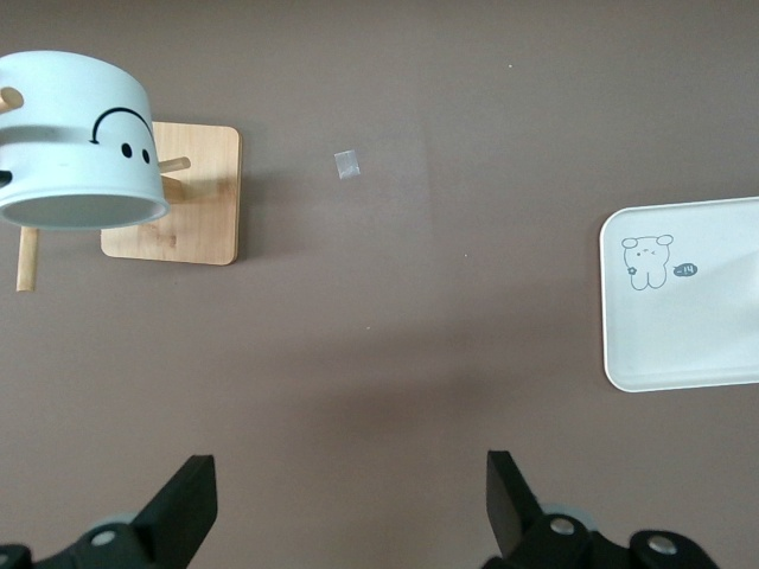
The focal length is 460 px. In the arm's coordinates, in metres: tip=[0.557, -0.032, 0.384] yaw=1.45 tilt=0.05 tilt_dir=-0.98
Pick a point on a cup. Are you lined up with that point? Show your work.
Cup: pixel (78, 141)
Spot straight below the gripper: (387, 302)
Gap right in the image ≈ -0.163 m
Gap up in the image ≈ 0.137 m
Image right, in the arm's axes = (cos(yaw), sin(yaw)) = (cos(1.45), sin(1.45)) = (0.121, 0.993)
Image up, in the arm's axes = (-sin(yaw), cos(yaw)) = (-0.993, 0.121)
Move = gap right · image right + gap up · image up = -0.163 · (0.121, 0.993) + 0.137 · (-0.993, 0.121) = (-0.156, -0.145) m
Goal = tip + move = (0.557, -0.032) + (-0.156, -0.145) = (0.401, -0.177) m
Length of the move = √((-0.156)² + (-0.145)²) = 0.213 m
Lined up (within 0.02 m)? 0.213 ≥ 0.02, so no
